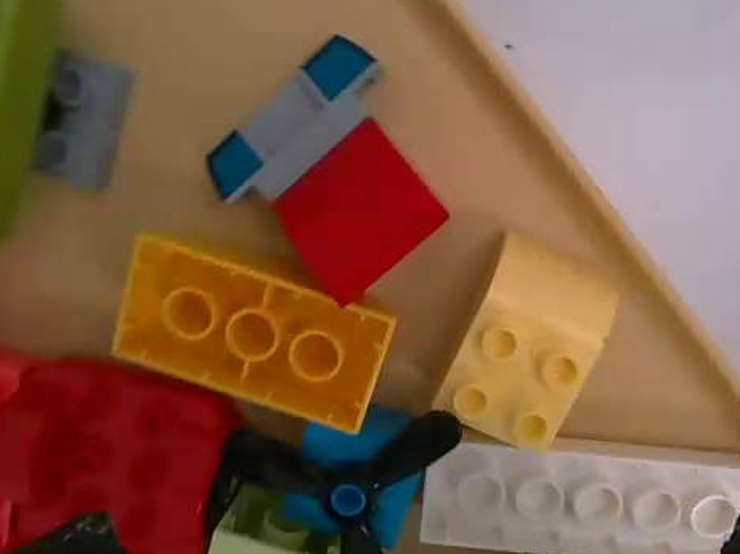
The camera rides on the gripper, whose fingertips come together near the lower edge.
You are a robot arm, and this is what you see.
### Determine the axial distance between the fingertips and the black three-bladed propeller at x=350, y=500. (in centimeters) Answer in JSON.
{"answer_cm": 6}

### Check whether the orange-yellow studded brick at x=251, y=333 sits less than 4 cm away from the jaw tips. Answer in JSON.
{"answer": false}

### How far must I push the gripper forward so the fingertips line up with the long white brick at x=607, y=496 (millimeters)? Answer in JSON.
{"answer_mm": 62}

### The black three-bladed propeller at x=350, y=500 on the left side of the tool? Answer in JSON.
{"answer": true}

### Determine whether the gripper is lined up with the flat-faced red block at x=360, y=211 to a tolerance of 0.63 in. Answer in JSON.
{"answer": false}

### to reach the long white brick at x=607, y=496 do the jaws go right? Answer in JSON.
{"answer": true}

